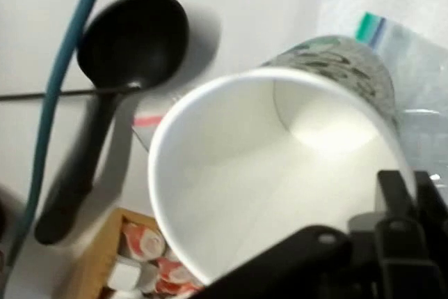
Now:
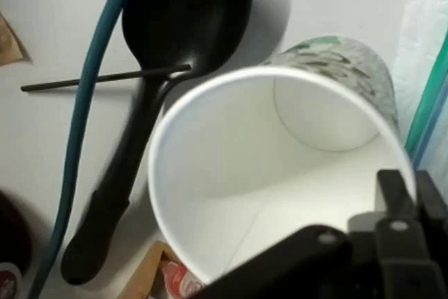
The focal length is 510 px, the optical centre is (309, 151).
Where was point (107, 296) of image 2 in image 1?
[75, 249]
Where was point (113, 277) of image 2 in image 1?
[80, 235]
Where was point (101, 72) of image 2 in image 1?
[57, 86]
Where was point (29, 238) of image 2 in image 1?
[3, 212]
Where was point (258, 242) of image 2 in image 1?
[205, 254]
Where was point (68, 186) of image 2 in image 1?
[37, 177]
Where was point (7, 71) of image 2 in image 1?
out of view
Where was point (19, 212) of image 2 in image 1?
out of view
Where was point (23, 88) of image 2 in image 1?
out of view
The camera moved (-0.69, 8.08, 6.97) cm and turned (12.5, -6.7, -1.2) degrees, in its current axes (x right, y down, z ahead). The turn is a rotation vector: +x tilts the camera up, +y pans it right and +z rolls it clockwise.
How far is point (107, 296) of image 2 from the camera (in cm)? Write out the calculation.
In image 1: (75, 249)
Lens distortion: small
With the camera's turn undone = (75, 249) rotated by (-12.5, 6.7, 1.2) degrees = (128, 359)
Disparity in y = 359 - 296 = 63 px
Pixels from centre = 359 - 151 = 208 px
Depth = (focal length * move down - pixels from centre * move ahead) / disparity = (510 * 8.08 - 208 * 6.97) / 63 = (4120.8 - 1449.76) / 63 = 2671.04 / 63 = 42.4 cm
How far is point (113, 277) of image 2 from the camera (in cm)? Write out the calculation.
In image 1: (80, 235)
Lens distortion: small
With the camera's turn undone = (80, 235) rotated by (-12.5, 6.7, 1.2) degrees = (134, 344)
Disparity in y = 344 - 277 = 67 px
Pixels from centre = 344 - 151 = 193 px
Depth = (focal length * move down - pixels from centre * move ahead) / disparity = (510 * 8.08 - 193 * 6.97) / 67 = (4120.8 - 1345.21) / 67 = 2775.59 / 67 = 41.4 cm
